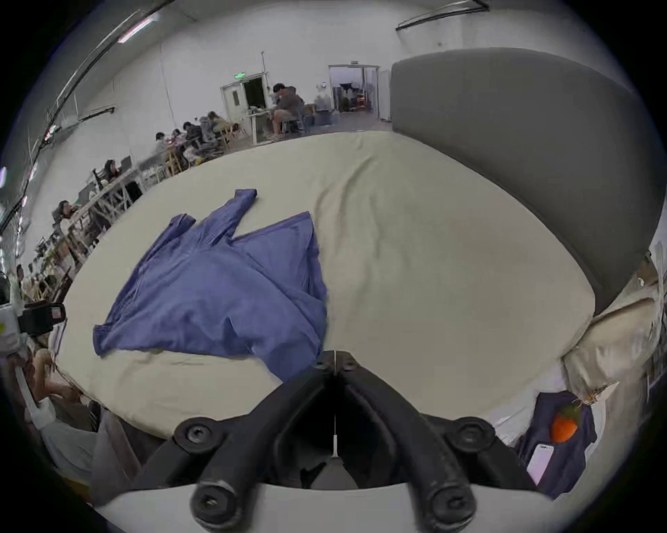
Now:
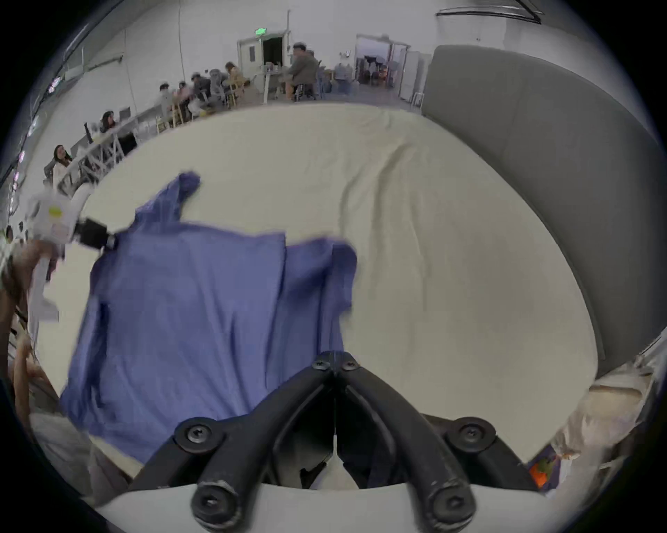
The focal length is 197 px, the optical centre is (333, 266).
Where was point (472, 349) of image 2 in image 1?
[426, 278]
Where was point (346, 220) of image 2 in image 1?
[322, 214]
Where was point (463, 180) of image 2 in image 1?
[421, 174]
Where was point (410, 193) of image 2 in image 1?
[371, 190]
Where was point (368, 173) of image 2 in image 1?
[339, 183]
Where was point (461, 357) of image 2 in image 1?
[416, 283]
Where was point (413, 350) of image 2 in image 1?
[373, 280]
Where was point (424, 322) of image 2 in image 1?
[380, 263]
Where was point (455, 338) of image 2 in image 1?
[409, 271]
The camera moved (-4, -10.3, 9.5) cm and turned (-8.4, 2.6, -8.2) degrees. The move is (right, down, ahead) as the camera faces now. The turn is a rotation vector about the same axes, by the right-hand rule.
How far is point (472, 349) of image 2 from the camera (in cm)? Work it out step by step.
Same point in image 1: (426, 278)
Lens distortion: too large to triangulate
Depth ≈ 18.1 cm
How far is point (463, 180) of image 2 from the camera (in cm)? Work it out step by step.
Same point in image 1: (421, 174)
Lens distortion: too large to triangulate
Depth ≈ 40.2 cm
